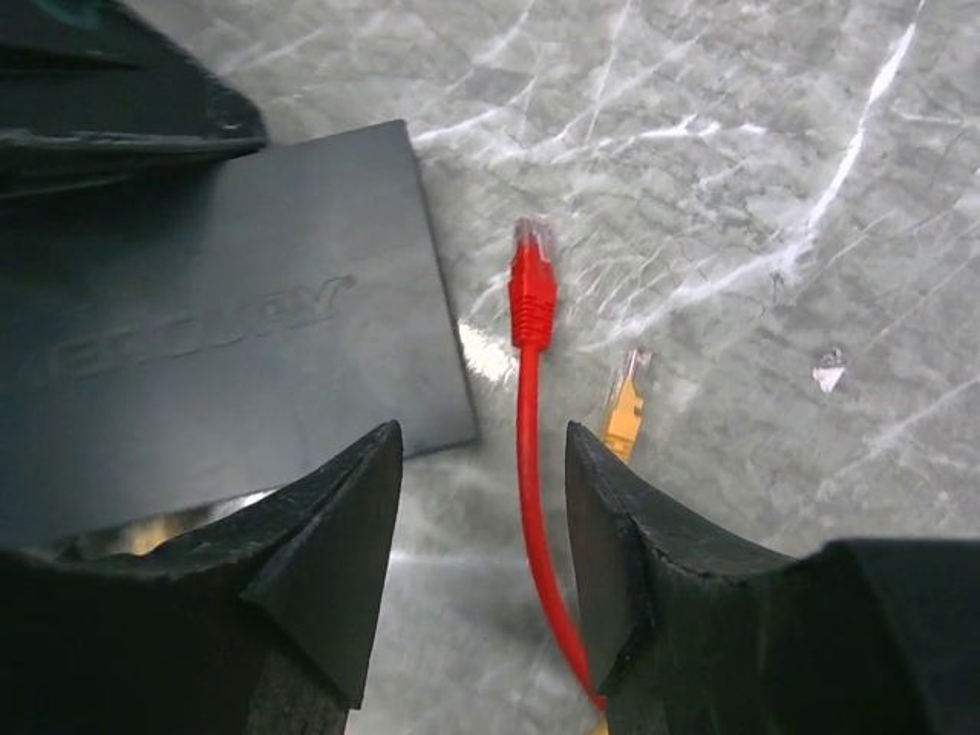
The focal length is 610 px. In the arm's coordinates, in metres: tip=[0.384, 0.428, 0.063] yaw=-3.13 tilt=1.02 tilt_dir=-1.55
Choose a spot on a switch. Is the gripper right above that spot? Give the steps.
Switch: pixel (230, 322)
Going straight down, the gripper lands at: (490, 442)
Error right in the image ≈ -0.075 m
Error up in the image ≈ 0.034 m
Image right, in the arm's axes = (cos(yaw), sin(yaw)) = (cos(-3.13), sin(-3.13)) = (-1.000, -0.012)
Image up, in the arm's axes = (-sin(yaw), cos(yaw)) = (0.012, -1.000)
Move = error right * image right + error up * image up = -0.075 * (-1.000, -0.012) + 0.034 * (0.012, -1.000) = (0.075, -0.033) m
New position = tip + move = (0.384, 0.428) + (0.075, -0.033) = (0.459, 0.395) m
Distance to move = sqrt(0.075^2 + (-0.033)^2) = 0.082 m
Lined up (within 0.02 m)? 0.082 >= 0.02, so no
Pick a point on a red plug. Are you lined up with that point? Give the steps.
Red plug: pixel (532, 288)
Going straight down, the gripper lands at: (490, 442)
Error right in the image ≈ 0.014 m
Error up in the image ≈ 0.045 m
Image right, in the arm's axes = (cos(yaw), sin(yaw)) = (cos(-3.13), sin(-3.13)) = (-1.000, -0.012)
Image up, in the arm's axes = (-sin(yaw), cos(yaw)) = (0.012, -1.000)
Move = error right * image right + error up * image up = 0.014 * (-1.000, -0.012) + 0.045 * (0.012, -1.000) = (-0.013, -0.045) m
New position = tip + move = (0.384, 0.428) + (-0.013, -0.045) = (0.371, 0.383) m
Distance to move = sqrt((-0.013)^2 + (-0.045)^2) = 0.047 m
Lined up (within 0.02 m)? 0.047 >= 0.02, so no
